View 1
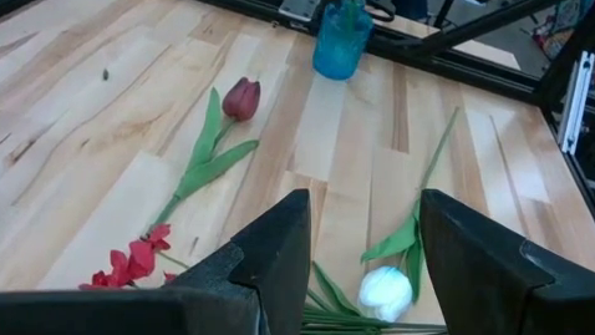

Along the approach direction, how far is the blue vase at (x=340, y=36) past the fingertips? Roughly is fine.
433 millimeters
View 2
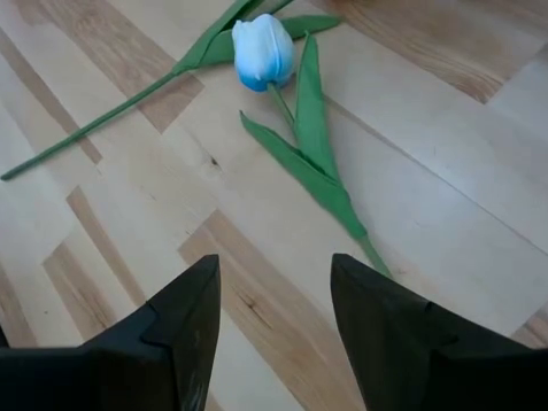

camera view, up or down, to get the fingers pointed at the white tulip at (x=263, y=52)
up
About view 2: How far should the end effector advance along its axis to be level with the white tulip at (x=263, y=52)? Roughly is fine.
140 millimeters
